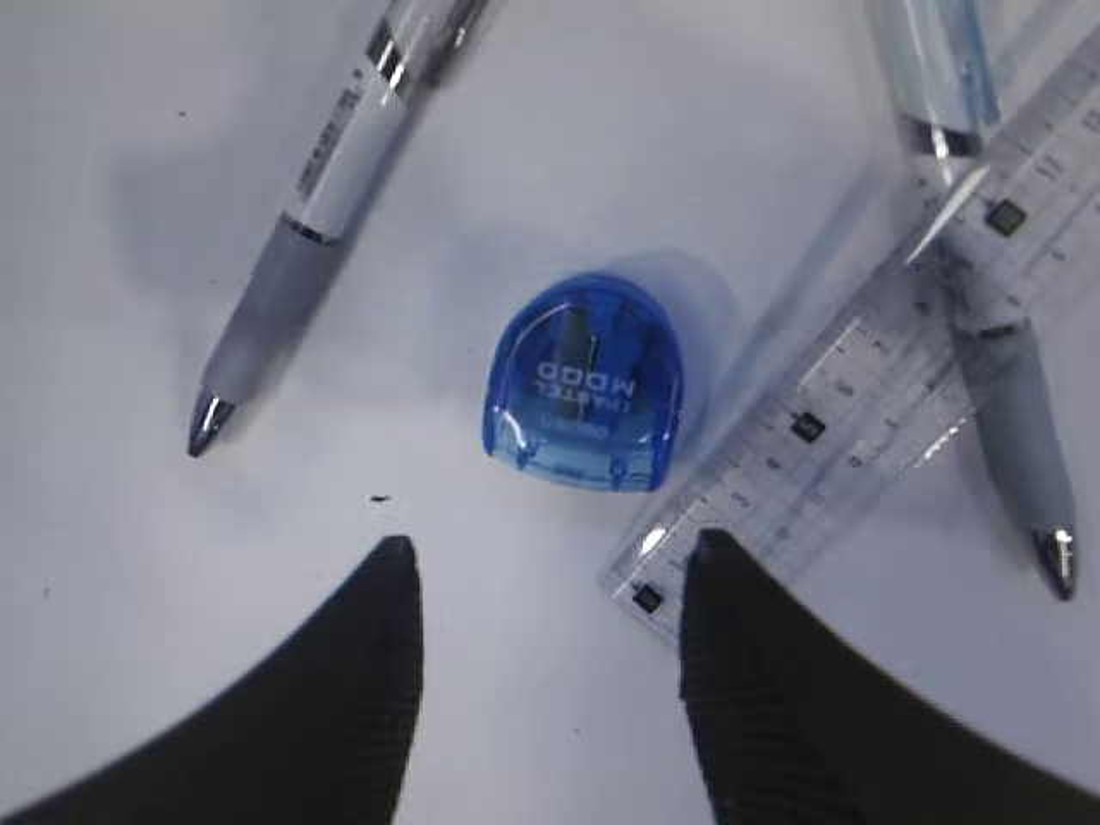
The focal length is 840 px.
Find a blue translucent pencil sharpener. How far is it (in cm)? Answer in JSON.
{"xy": [586, 378], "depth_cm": 15.2}
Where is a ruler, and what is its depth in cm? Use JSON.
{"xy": [872, 399], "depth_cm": 16.2}
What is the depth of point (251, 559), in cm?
19.1
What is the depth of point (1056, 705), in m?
0.170
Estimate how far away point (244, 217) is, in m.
0.175
